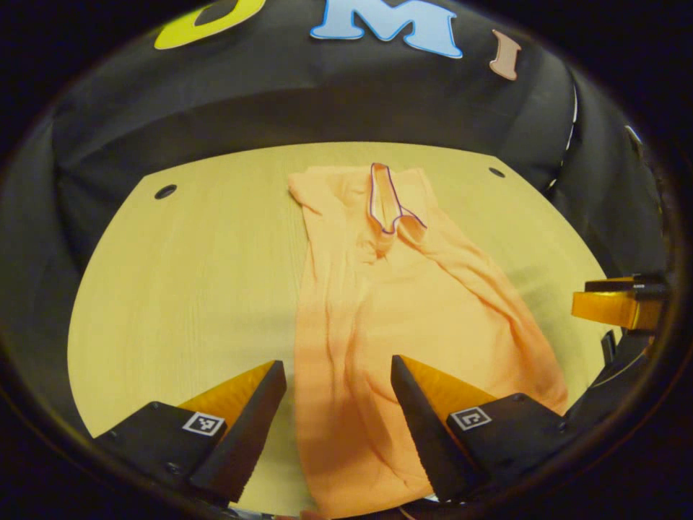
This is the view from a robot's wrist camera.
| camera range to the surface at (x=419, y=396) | 92 millimeters |
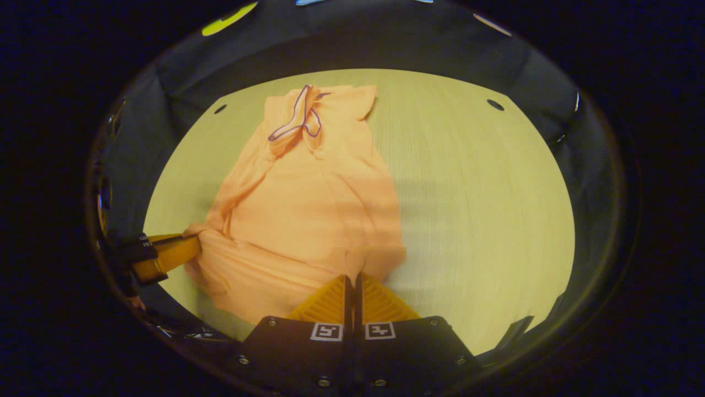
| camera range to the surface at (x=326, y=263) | 178 millimeters |
